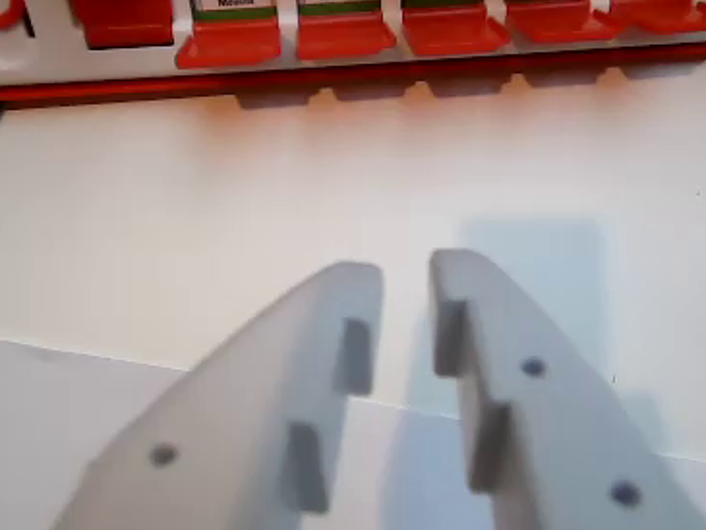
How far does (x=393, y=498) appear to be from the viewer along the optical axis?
198 mm

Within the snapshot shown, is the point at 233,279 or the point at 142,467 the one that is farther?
the point at 233,279

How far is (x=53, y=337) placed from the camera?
0.670ft

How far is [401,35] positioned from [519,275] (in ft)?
0.268

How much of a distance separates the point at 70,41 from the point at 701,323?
0.677ft

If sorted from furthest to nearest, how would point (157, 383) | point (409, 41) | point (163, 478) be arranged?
point (157, 383)
point (409, 41)
point (163, 478)

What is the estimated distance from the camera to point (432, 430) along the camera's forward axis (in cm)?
20.1

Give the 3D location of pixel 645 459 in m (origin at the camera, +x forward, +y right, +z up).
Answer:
(0.066, 0.028, -0.018)

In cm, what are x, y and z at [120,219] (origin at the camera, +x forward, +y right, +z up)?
(20.9, -7.2, 1.4)

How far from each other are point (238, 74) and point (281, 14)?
24 mm

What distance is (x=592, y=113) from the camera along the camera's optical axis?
21.3 centimetres

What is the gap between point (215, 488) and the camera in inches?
2.49

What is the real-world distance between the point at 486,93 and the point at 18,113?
5.94 inches

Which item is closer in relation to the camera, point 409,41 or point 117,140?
point 409,41

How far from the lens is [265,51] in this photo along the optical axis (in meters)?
0.177

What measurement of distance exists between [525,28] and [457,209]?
0.058m

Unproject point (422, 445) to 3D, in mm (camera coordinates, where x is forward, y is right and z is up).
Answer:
(200, 20, -52)

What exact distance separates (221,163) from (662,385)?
15.1 centimetres

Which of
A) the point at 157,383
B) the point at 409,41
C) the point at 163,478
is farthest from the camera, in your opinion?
the point at 157,383

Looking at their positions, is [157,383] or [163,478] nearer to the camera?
[163,478]

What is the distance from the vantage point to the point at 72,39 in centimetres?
19.1

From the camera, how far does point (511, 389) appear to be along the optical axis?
0.243 feet

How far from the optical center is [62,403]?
20.2cm
